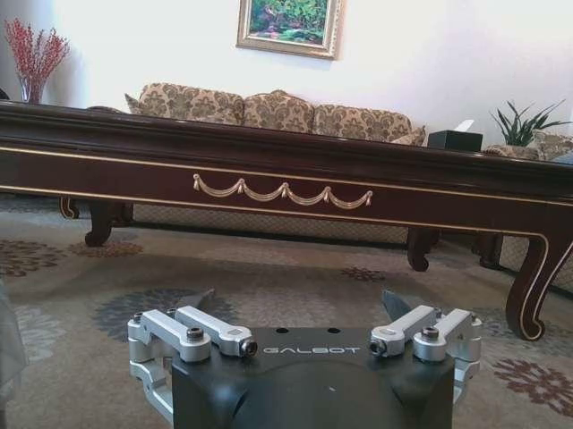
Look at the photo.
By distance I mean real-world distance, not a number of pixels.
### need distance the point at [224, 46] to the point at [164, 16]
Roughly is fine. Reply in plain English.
Somewhere around 50 cm.

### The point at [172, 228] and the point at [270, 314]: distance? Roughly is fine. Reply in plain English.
roughly 121 cm

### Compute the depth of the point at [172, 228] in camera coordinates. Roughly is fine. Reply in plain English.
About 204 cm.

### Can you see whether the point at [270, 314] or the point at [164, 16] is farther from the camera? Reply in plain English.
It would be the point at [164, 16].

